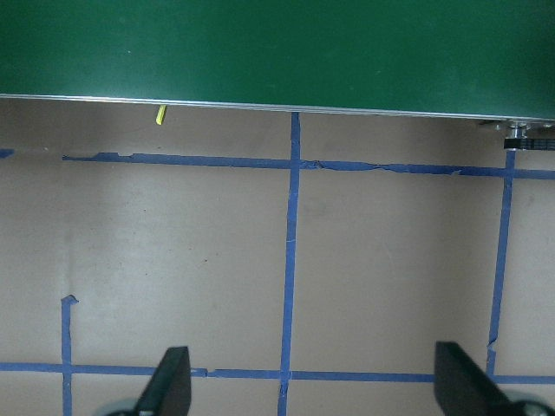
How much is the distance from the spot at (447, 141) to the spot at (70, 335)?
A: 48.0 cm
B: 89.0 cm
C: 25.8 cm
A
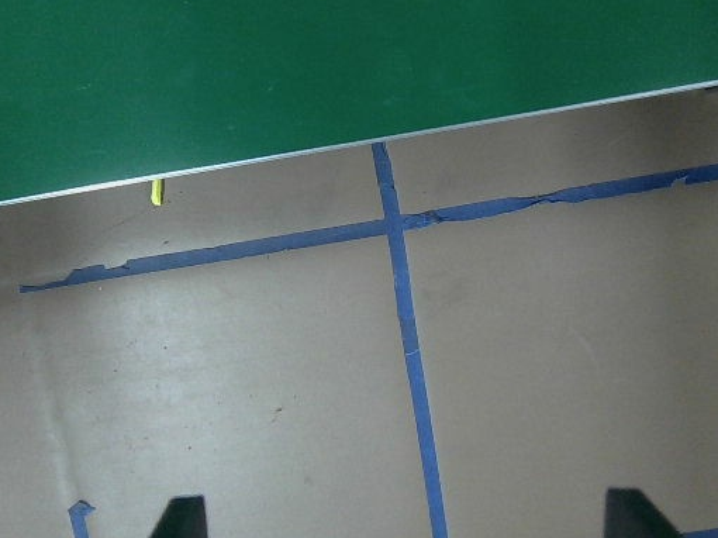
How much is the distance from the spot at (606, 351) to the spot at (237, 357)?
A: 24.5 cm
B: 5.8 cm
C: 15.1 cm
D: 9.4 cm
A
